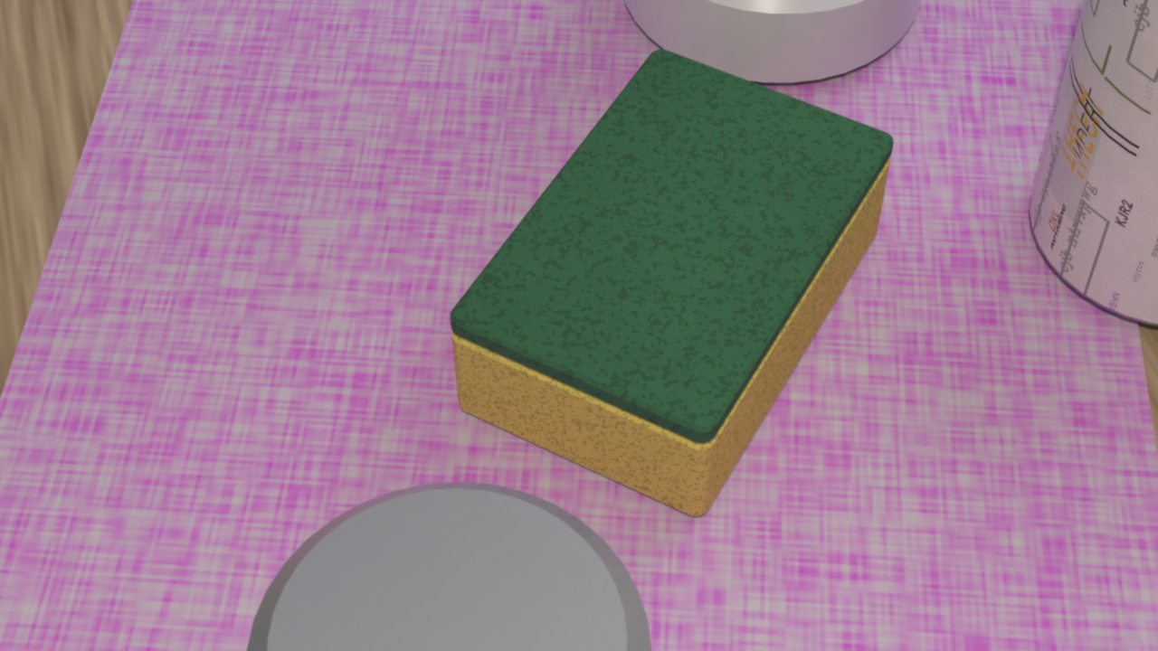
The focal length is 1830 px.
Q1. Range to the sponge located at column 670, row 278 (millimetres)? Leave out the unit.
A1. 450

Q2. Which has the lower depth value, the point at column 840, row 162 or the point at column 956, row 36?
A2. point at column 840, row 162

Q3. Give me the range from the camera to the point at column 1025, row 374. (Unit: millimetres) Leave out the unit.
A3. 479

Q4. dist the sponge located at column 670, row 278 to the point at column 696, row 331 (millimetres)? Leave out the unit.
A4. 17

